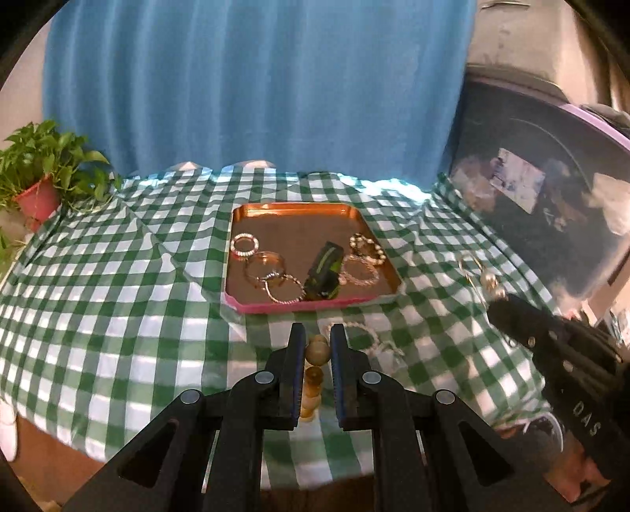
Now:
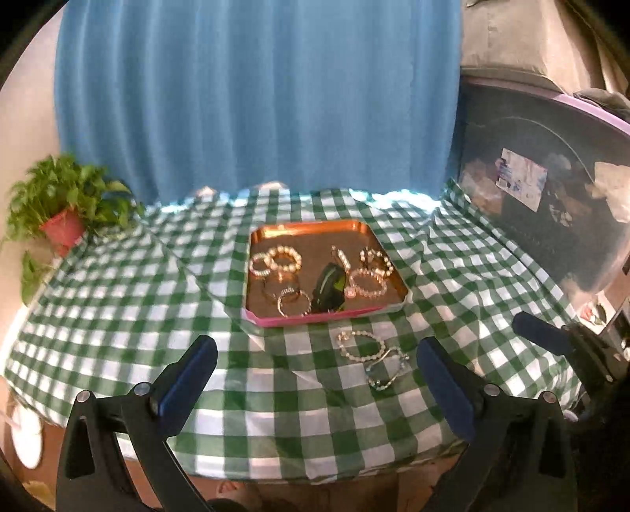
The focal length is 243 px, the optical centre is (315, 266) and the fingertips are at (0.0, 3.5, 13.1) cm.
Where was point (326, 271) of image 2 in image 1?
[324, 250]
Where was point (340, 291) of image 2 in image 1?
[336, 273]
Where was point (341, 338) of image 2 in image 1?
[331, 329]
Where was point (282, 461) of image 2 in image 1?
[270, 467]
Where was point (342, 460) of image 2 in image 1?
[336, 465]
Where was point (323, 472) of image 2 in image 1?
[315, 478]
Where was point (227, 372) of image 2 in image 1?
[204, 364]
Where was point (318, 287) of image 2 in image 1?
[314, 267]
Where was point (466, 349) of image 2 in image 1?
[460, 345]
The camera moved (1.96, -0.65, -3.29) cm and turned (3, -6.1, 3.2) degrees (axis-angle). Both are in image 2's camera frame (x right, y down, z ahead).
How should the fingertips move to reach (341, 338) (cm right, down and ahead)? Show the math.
Match in image 1: (331, 329)
Lens distortion: small
Without the rotation = (331, 329) rotated by (-3, 6.1, -3.2) degrees = (362, 342)
Disparity in x = 362 − 341 = 21 px
Pixels from centre = 362 − 315 = 47 px
Depth = (focal length × move right − pixels from centre × move ahead) ÷ disparity = (243 × 1.96 − 47 × (-3.29)) ÷ 21 = (476.28 − (-154.63)) ÷ 21 = 630.91 ÷ 21 = 30.0 cm
Right of the camera ≈ 3.3 cm
Down from the camera ≈ 9.3 cm
From the fingertips = (right, down, depth) − fingertips = (3.3, 9.3, 30.0) − (0.0, 3.5, 13.1) = (3.3, 5.8, 16.9) cm
Between the fingers? no
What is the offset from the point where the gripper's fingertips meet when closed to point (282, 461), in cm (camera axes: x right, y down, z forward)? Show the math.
Match in image 1: (270, 467)
Lens distortion: too large to triangulate
Depth by eye ≈ 18.4 cm
Right of the camera ≈ -3.4 cm
Down from the camera ≈ 19.7 cm
From the fingertips = (right, down, depth) − fingertips = (-3.4, 19.7, 18.4) − (0.0, 3.5, 13.1) = (-3.4, 16.2, 5.3) cm
Between the fingers? no
